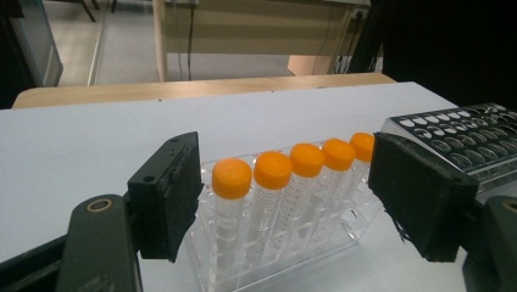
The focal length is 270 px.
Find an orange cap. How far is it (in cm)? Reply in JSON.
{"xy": [232, 169], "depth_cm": 13.8}
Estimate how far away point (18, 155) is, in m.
0.282
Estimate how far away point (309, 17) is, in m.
1.634
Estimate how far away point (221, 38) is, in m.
1.546
